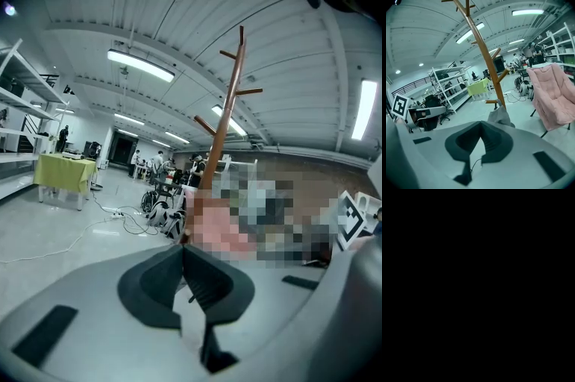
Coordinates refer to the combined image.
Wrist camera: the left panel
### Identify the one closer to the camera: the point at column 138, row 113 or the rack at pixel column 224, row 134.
Closer: the rack at pixel column 224, row 134

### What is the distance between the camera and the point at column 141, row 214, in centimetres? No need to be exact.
193 centimetres or so.

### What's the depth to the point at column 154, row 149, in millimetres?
About 4545 millimetres.

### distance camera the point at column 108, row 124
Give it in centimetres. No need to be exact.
Somewhere near 354 centimetres.

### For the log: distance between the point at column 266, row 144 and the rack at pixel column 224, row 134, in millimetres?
That's roughly 3492 millimetres.

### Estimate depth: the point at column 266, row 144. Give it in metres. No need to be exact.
About 2.84 metres.

